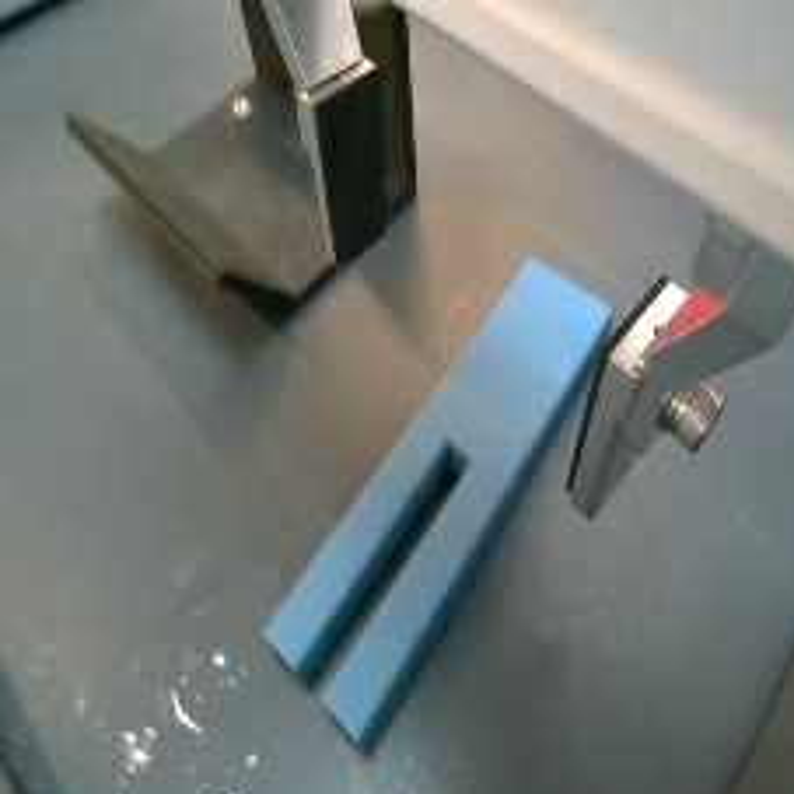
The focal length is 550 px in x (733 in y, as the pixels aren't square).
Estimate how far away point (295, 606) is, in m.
0.167
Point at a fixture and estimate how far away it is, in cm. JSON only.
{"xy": [218, 194], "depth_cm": 26.4}
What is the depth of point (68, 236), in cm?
26.6
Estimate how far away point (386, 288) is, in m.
0.243
